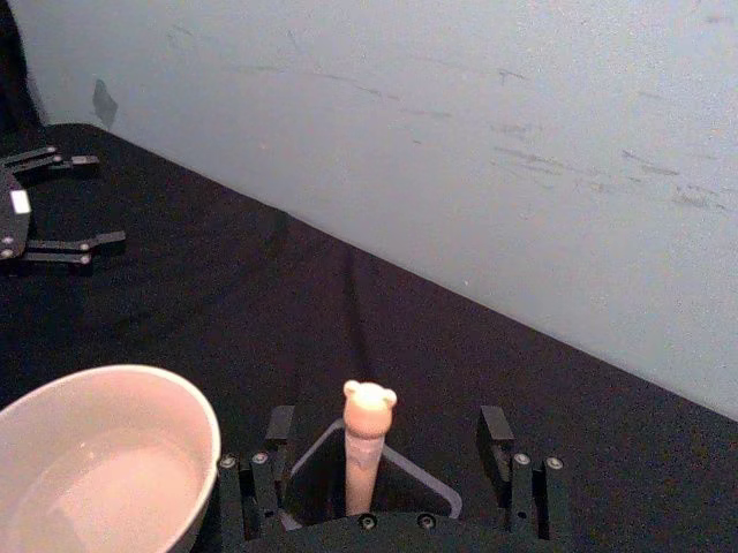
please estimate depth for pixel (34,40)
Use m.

0.729

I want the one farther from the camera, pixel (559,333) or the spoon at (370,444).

pixel (559,333)

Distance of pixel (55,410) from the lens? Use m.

0.269

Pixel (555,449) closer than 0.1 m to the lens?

No.

